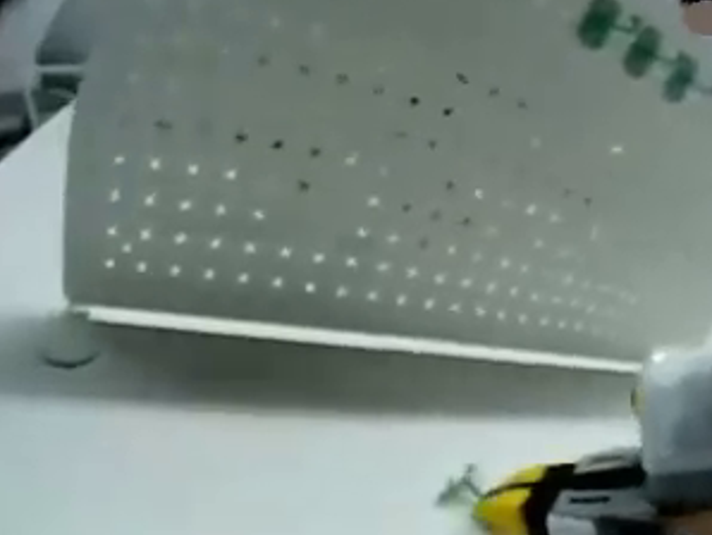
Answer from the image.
**For this image, determine the depth of the point at (223, 111). I need it in millimeters. No need to be exact.**
The point at (223, 111) appears at a camera distance of 308 millimetres.

**Please estimate how far the point at (223, 111) lies from the point at (443, 306). I need it in millimeters. No need to be exact.**
From the point at (223, 111) to the point at (443, 306) it is 242 millimetres.

**What's the distance from my viewpoint to the point at (268, 457), in millimeters? No need to be exact.**
The camera is separated from the point at (268, 457) by 298 millimetres.

**Calculate the distance from the point at (397, 51) to the point at (268, 457). I need it in millimeters. No need to be exact.**
Taking depth into account, the point at (397, 51) and the point at (268, 457) are 268 millimetres apart.

**At what distance from the camera does the point at (378, 249) appear, in millimeters? No need to be exact.**
The point at (378, 249) has a depth from the camera of 386 millimetres.

**Which has the lower depth value, the point at (502, 242) or the point at (113, 280)?**
Comparing the point at (502, 242) with the point at (113, 280), the nearer to the camera is the point at (113, 280).

